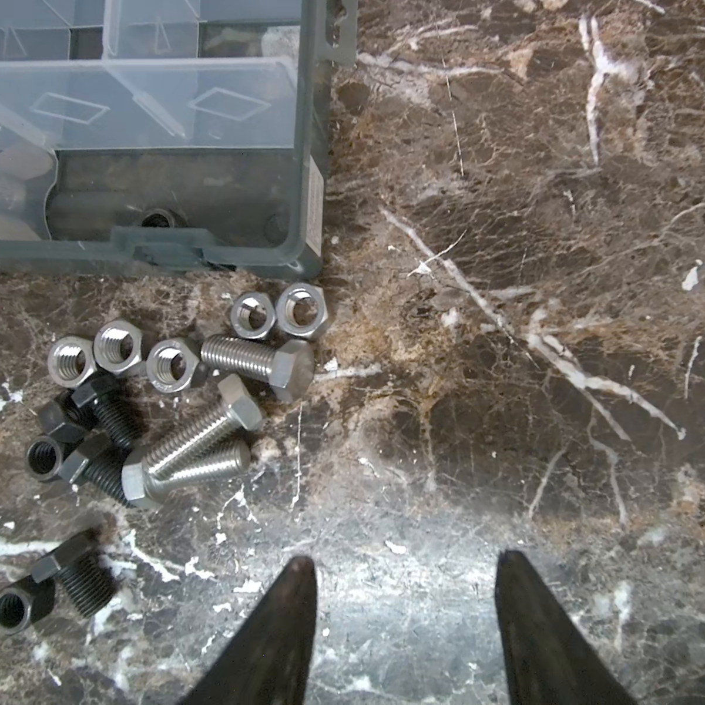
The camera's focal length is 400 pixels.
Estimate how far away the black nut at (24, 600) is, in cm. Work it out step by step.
Real size: about 2.0 cm
Edges: (15, 582), (35, 621)
Size in pixels = sqrt((35 - 15)^2 + (621 - 582)^2) = 44 px
Distance from the camera = focal length * real size / size in pixels = 400 * 2.0 / 44 = 18.2 cm
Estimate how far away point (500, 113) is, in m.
0.197
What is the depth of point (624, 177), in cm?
19.0
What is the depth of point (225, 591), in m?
0.190
